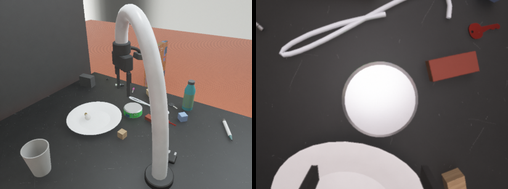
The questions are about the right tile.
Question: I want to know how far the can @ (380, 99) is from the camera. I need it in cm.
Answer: 22.1 centimetres

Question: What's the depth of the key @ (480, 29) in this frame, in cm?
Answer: 24.9 centimetres

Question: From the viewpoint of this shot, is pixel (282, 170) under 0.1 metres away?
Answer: no

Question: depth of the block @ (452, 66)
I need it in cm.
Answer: 23.9 centimetres

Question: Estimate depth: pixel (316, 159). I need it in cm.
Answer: 24.6 centimetres

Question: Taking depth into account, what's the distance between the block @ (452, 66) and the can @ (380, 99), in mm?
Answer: 98 millimetres

